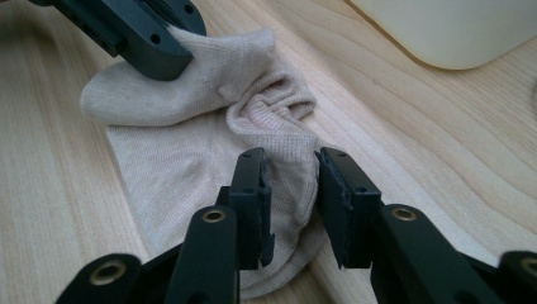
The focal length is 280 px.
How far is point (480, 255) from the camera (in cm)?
10.0
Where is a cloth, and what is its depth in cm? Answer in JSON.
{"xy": [186, 122], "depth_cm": 11.7}
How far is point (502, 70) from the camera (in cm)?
13.8
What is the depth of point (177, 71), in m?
0.091
